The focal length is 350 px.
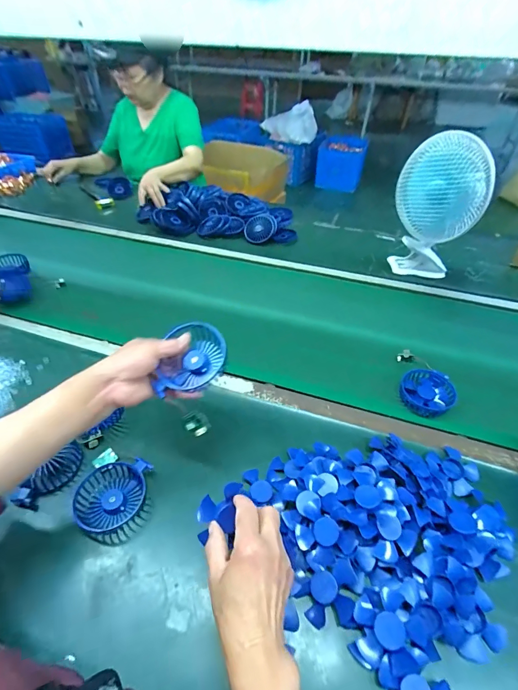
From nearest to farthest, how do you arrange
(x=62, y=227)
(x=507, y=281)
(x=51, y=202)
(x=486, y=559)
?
(x=486, y=559) < (x=507, y=281) < (x=62, y=227) < (x=51, y=202)

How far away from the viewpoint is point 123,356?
0.401 meters

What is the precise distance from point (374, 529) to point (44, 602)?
1.297 ft

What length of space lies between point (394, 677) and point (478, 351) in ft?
1.913

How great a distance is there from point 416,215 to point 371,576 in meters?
0.715

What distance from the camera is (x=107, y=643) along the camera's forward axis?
1.265 feet

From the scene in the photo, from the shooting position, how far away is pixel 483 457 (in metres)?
0.544

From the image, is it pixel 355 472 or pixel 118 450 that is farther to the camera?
pixel 118 450

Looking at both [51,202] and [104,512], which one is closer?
[104,512]

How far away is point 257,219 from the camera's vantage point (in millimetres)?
1015

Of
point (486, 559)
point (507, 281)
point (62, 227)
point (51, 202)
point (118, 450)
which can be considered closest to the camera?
point (486, 559)

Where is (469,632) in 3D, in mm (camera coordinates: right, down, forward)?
(232, 318, 388)

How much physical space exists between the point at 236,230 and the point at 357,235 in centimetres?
36.1

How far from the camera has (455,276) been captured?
89.7 centimetres

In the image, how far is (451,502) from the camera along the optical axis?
1.526 feet

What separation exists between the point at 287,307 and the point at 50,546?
0.608 metres

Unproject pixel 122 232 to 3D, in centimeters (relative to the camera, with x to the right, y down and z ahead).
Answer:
(-40.0, -33.1, 102.5)

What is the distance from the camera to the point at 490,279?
0.906 metres

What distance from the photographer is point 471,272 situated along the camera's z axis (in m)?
0.914

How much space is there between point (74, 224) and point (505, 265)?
1.249m

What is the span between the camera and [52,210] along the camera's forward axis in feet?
3.677

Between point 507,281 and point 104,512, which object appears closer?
point 104,512

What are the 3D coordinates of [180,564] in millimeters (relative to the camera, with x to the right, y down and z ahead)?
(-95, 267, 427)
